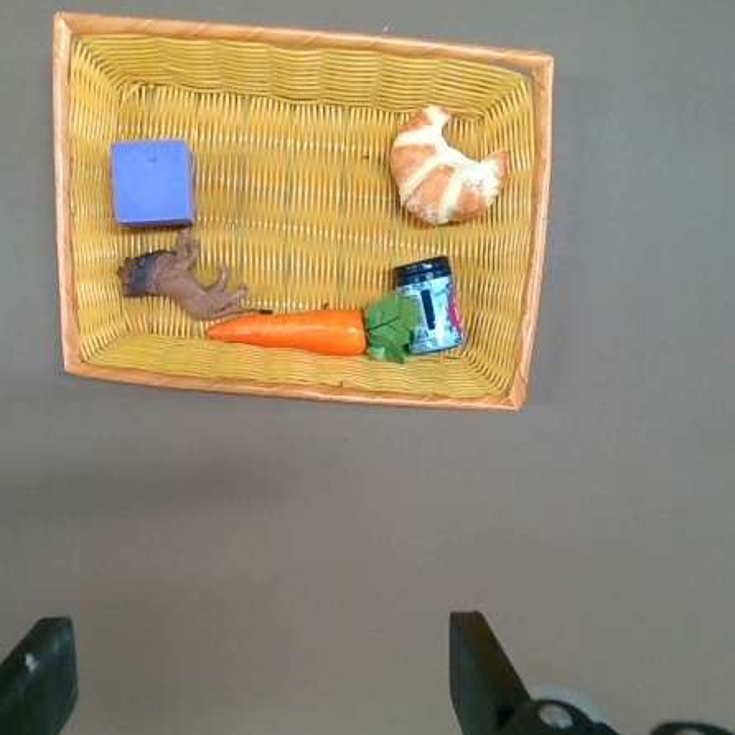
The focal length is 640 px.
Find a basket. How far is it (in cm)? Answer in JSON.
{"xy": [290, 116], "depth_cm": 56.0}
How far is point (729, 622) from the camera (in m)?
0.635
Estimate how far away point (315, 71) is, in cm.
51.8
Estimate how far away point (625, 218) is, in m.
0.574
